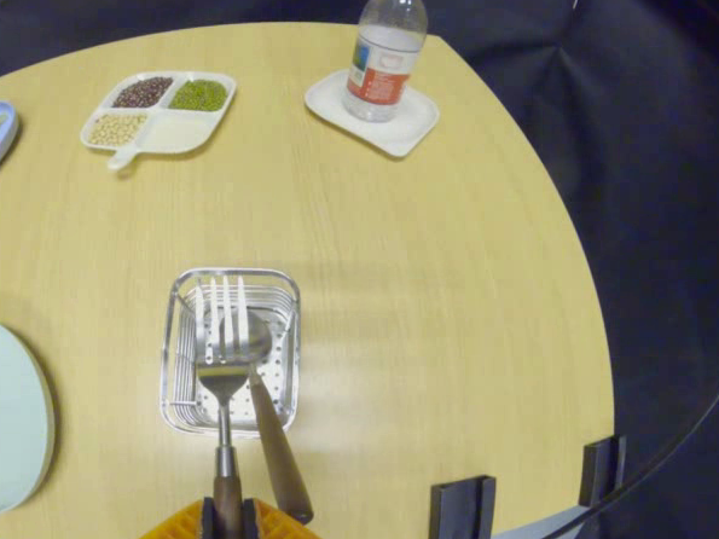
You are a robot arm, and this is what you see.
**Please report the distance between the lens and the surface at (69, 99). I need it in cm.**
38.8

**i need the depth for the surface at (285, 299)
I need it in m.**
0.290

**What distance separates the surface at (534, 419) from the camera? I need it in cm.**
31.9

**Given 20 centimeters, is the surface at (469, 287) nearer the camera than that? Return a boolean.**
false

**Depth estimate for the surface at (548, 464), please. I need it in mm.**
302

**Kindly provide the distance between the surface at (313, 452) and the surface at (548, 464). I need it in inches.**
9.3

